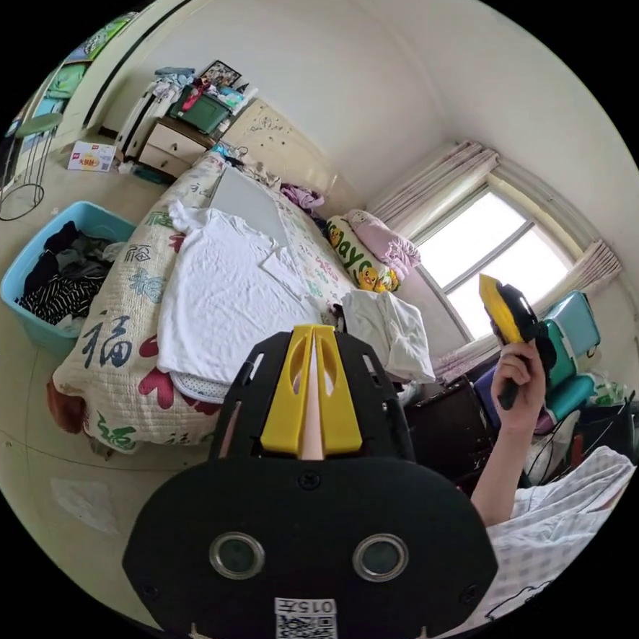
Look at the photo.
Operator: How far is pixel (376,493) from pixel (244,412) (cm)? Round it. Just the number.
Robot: 5
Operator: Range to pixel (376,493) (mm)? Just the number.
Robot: 41
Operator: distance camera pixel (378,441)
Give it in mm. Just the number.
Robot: 60
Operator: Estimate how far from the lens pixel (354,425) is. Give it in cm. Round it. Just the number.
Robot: 7
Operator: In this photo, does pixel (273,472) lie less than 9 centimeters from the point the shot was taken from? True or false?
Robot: True.
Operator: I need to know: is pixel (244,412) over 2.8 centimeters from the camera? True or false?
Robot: True.
